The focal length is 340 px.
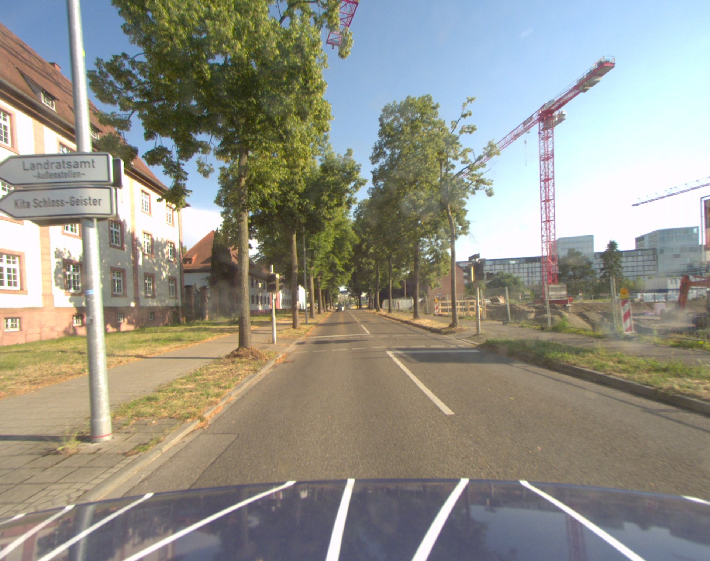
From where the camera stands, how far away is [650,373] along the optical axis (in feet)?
21.0

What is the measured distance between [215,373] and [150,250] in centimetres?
2317

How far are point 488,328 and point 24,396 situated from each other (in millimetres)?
16663

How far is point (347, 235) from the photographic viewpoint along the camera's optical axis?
41.8 m

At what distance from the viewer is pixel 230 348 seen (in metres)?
13.0

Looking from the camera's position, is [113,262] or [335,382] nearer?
[335,382]

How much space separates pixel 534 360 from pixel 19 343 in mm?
21294

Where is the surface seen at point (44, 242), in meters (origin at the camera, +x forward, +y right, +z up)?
(17.22, -15.82, 1.89)

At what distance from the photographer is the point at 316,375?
821 cm

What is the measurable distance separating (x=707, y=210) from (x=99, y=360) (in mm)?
19199

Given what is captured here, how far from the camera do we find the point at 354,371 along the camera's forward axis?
8304 mm

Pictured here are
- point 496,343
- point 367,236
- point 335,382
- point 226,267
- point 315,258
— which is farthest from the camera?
point 226,267

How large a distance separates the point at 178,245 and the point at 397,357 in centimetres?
2842

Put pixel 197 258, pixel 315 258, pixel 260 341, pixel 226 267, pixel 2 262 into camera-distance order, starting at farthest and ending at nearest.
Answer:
pixel 197 258
pixel 226 267
pixel 315 258
pixel 2 262
pixel 260 341

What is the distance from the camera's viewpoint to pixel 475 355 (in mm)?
10451

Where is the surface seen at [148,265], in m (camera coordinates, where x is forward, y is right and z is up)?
(26.40, -16.19, 1.14)

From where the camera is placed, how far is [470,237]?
59.7 feet

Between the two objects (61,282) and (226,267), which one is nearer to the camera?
(61,282)

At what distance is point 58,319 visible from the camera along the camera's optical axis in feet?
57.5

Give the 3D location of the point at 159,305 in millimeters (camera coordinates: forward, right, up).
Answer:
(27515, -16147, -2143)

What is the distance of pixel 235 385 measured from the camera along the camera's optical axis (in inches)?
272

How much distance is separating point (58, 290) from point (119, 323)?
5197mm
